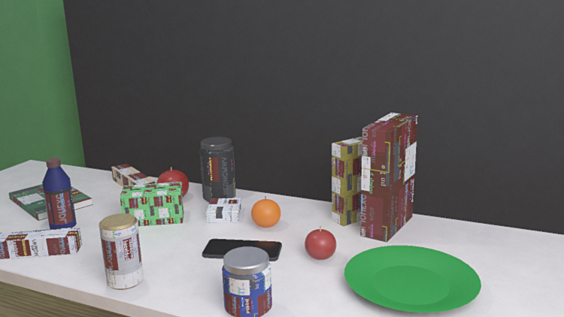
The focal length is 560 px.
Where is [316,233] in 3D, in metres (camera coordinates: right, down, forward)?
(0.064, 0.142, 1.057)

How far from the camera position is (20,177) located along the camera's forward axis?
61.75 inches

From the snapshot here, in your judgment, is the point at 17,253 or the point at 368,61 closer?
the point at 17,253

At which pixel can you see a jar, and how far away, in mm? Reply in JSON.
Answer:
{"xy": [247, 282], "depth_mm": 860}

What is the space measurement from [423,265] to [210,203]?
0.50 metres

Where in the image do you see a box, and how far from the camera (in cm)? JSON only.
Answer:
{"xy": [28, 243], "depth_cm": 109.4}

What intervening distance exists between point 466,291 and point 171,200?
2.084 ft

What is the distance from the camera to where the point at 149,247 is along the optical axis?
3.722 ft

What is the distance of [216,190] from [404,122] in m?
0.48

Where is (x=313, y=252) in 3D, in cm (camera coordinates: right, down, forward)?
(5.8, 17.7, 104.8)

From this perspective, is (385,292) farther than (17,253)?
No

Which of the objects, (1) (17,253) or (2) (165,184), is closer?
(1) (17,253)

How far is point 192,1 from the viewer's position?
1.61 m

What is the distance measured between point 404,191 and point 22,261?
78.7 centimetres

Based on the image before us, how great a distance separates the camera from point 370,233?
1.15 m

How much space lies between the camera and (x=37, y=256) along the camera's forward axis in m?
1.10

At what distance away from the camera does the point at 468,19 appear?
1332mm

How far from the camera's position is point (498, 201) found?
1429 millimetres

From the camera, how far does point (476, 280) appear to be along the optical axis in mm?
952
